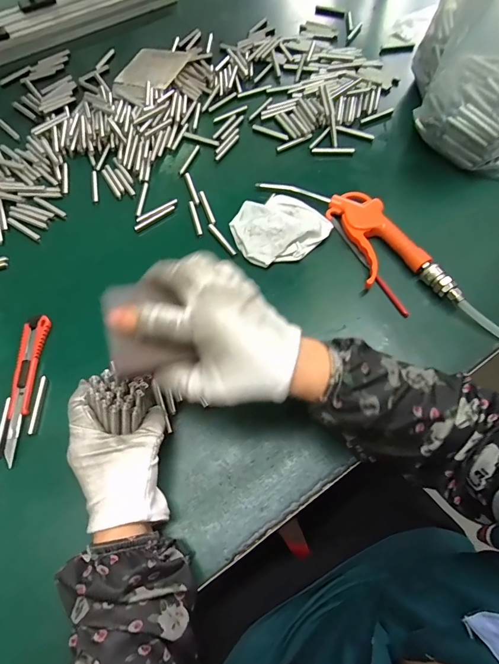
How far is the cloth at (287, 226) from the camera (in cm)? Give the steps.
Opposite edges: (229, 227), (333, 227)
Real span parallel to the image plane ≈ 12.5 cm
Span in the image = 333 − 229 = 104 px
Focal length ≈ 360 px
Distance from the camera = focal length × real span / span in the image = 360 × 12.5 / 104 = 43.3 cm
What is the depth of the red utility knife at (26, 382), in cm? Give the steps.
Opposite edges: (44, 315), (6, 464)
Real span parallel to the image plane ≈ 15.8 cm
Span in the image = √((44 − 6)² + (464 − 315)²) = 154 px
Distance from the camera = focal length × real span / span in the image = 360 × 15.8 / 154 = 36.9 cm
